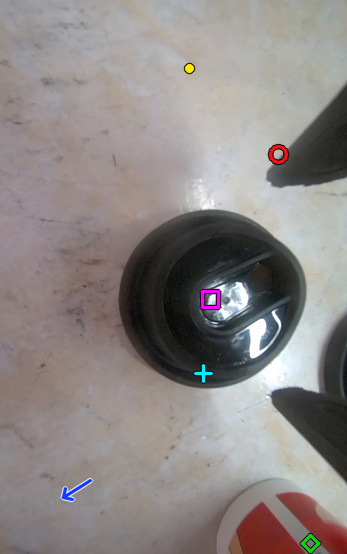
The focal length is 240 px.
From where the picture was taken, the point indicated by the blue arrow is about 11 centimetres away.
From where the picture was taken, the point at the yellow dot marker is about 13 centimetres away.
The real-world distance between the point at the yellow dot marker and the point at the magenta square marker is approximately 12 centimetres.
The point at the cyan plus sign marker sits 11 centimetres from the camera.
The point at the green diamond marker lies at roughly 10 centimetres from the camera.
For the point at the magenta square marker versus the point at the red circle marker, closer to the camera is the point at the magenta square marker.
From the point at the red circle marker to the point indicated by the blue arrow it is 21 centimetres.
